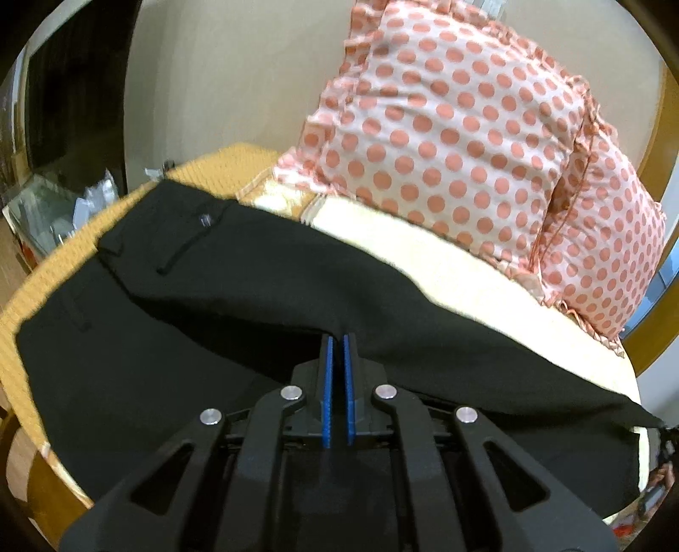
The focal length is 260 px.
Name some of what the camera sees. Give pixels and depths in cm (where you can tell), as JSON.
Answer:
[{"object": "bed", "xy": [446, 272], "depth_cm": 32.7}, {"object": "black pants", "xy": [263, 297]}]

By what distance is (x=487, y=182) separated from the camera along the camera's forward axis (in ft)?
1.088

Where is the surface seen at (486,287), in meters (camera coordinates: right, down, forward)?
(0.211, 0.014, 0.333)

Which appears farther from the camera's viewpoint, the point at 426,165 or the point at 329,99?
the point at 329,99

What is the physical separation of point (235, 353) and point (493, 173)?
15.90 inches

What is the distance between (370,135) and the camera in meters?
0.337

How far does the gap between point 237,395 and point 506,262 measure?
43.2 centimetres

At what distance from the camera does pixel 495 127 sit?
296mm

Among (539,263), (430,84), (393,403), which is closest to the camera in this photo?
(393,403)

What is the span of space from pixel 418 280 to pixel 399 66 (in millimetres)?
319

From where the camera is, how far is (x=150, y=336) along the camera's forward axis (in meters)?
0.139

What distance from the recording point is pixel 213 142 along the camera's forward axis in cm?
51.8

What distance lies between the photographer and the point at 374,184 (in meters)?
0.372

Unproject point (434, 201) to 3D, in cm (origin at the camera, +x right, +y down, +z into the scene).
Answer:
(14.3, -11.3, 36.2)

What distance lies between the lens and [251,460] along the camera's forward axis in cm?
4.9

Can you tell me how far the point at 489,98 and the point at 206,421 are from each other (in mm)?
466

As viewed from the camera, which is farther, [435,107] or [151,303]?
[435,107]

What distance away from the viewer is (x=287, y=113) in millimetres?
454
